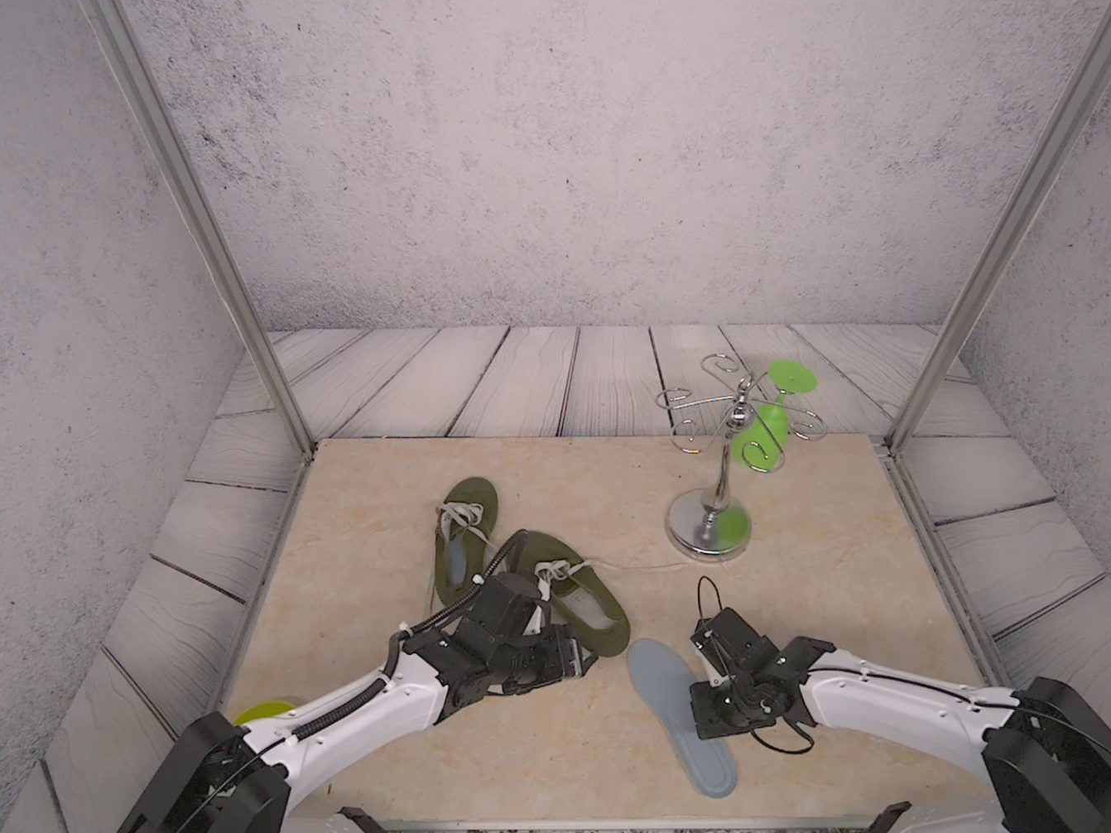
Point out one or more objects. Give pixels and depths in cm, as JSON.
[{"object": "olive green shoe", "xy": [464, 521], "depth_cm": 102.4}, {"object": "grey insole left one", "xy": [663, 680], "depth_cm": 92.2}, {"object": "olive green shoe near stand", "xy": [568, 582], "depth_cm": 95.3}, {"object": "chrome metal stand", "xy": [714, 522], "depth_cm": 107.8}]
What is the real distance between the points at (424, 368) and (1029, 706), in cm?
98.3
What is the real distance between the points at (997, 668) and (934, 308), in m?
0.591
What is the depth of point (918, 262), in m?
0.990
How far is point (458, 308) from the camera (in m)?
1.055
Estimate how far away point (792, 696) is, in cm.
61.7
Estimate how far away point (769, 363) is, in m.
1.139
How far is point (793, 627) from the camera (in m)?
0.978
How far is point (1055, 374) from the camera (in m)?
0.872
